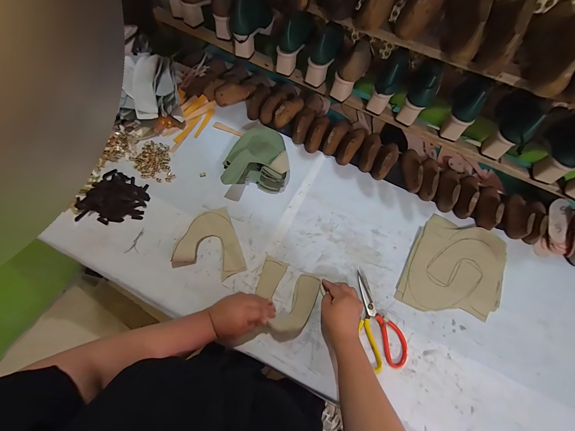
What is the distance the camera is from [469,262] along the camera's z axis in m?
0.616

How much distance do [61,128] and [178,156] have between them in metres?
0.479

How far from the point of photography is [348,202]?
68.8cm

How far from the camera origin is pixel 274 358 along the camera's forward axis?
1.750 ft

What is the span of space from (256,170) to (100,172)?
0.445 m

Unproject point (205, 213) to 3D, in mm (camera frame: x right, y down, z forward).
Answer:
(-220, -5, 665)

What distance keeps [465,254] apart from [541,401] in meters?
0.314

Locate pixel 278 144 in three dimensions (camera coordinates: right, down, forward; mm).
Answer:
(-26, -205, 712)

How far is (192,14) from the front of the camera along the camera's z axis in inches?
29.68

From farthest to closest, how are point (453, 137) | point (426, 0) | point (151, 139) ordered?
1. point (151, 139)
2. point (453, 137)
3. point (426, 0)

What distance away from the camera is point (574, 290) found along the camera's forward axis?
0.593m

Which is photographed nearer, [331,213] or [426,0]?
[426,0]

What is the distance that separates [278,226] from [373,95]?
1.396ft

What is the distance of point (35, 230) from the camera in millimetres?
1103

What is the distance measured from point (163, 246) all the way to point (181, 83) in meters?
0.523

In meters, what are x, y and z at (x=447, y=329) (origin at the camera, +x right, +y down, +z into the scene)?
(0.366, 0.262, 0.567)

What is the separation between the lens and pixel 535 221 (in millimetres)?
615

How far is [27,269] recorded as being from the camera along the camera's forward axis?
1.213m

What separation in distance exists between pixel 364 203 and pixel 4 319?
192.1 centimetres

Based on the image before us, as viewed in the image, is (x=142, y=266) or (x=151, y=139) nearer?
(x=142, y=266)

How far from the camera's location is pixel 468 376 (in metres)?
0.530

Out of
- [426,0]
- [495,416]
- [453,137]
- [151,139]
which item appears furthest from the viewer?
[151,139]

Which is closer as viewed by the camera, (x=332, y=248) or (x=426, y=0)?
(x=426, y=0)
